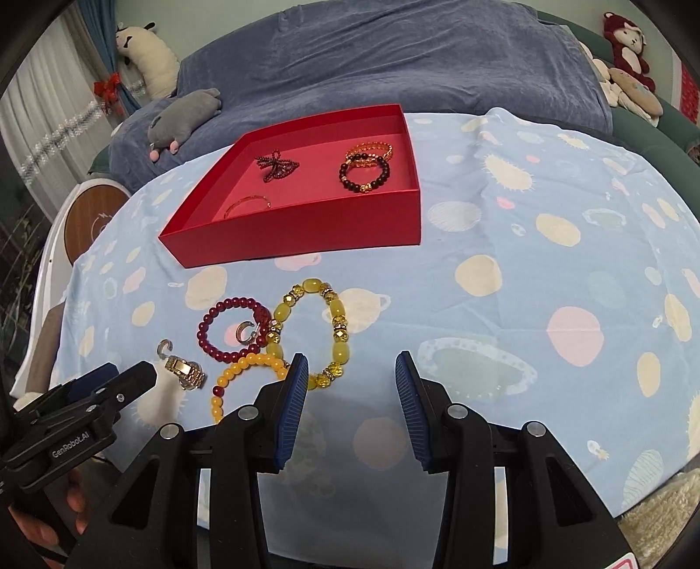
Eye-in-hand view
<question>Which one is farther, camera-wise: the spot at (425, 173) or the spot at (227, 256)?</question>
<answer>The spot at (425, 173) is more distant.</answer>
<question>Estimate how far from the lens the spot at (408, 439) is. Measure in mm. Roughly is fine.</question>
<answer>Roughly 124 millimetres.</answer>
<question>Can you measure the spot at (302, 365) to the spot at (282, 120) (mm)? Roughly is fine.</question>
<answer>I'd say 933 millimetres.</answer>
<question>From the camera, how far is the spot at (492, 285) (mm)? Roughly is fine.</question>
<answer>It's 165 millimetres away.</answer>
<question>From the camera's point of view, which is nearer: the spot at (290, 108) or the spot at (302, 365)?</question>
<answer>Closer: the spot at (302, 365)</answer>
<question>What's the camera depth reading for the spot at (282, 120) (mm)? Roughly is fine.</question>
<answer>769 millimetres from the camera.</answer>
